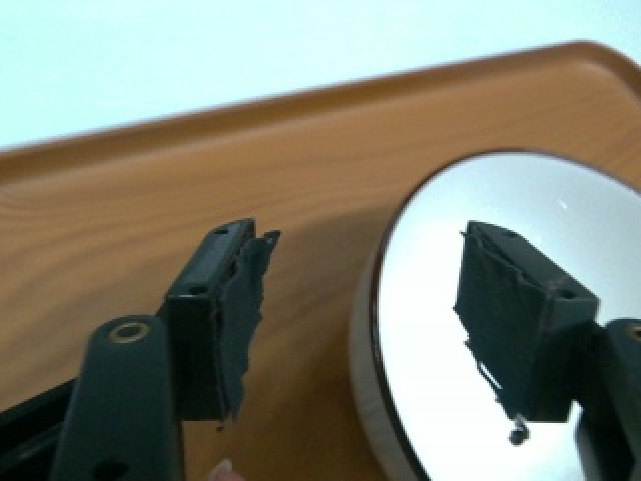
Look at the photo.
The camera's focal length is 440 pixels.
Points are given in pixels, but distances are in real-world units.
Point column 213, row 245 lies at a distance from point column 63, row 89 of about 6 inches.
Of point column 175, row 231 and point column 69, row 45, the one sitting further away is point column 69, row 45.
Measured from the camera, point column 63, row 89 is 7 inches away.
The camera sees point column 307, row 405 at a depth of 6 inches.
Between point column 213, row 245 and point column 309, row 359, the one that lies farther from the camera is point column 309, row 359.
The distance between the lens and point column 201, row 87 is 8 inches.
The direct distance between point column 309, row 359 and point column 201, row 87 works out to 5 inches.
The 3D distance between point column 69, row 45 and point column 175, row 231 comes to 4 inches.
